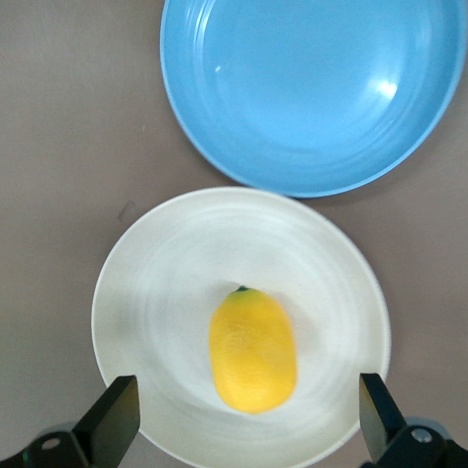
In the frame, is the plate at <152, 290> right or left of the jaws?
1: right
2: left
Answer:
2
As the image shows it, is the lemon at <252, 350> left or right of the plate at <152, 290>?
1: left
2: right
Answer:
2
If the gripper travels 6 inches the way it's pointing, do its fingertips stop short of the point level with the lemon at <252, 350>?
1: Yes
2: No
Answer:
2
